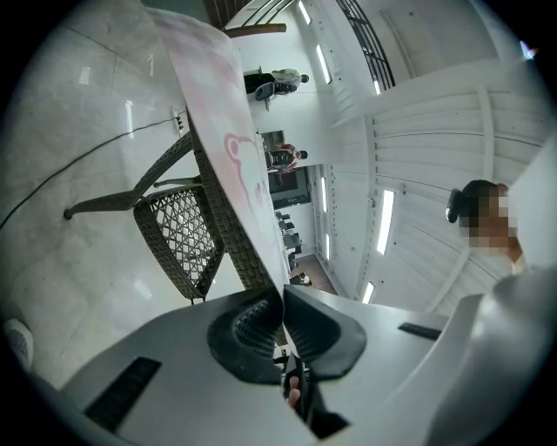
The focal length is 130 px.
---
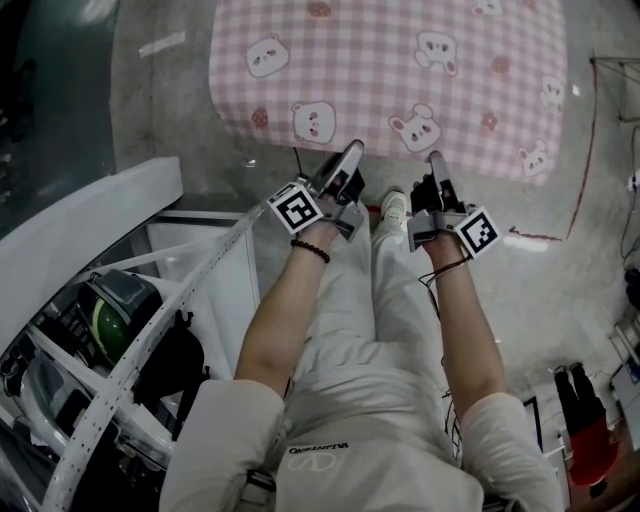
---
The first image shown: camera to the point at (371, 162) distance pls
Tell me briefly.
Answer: The point at (371, 162) lies at roughly 2.22 meters from the camera.
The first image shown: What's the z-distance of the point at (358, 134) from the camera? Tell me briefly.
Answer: The distance from the camera to the point at (358, 134) is 2.43 meters.
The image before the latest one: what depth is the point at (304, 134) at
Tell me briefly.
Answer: The range from the camera to the point at (304, 134) is 2.91 meters.
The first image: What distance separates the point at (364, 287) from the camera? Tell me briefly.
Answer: The depth of the point at (364, 287) is 3.44 meters.
